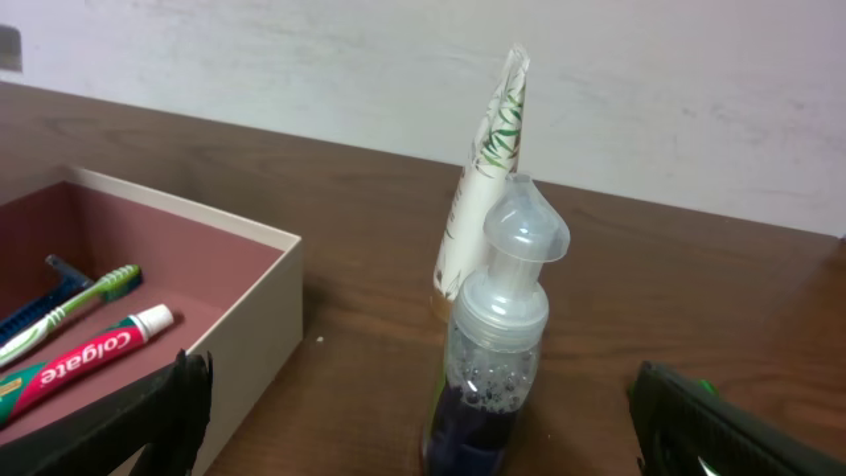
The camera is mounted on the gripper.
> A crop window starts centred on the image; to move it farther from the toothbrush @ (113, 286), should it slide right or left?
right
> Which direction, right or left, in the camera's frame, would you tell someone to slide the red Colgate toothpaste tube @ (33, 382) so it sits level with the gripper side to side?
right
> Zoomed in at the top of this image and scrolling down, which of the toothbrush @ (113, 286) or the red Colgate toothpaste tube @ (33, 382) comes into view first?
the toothbrush
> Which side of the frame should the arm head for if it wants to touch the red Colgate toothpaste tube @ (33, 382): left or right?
left
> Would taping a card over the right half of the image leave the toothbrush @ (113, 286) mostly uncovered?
yes
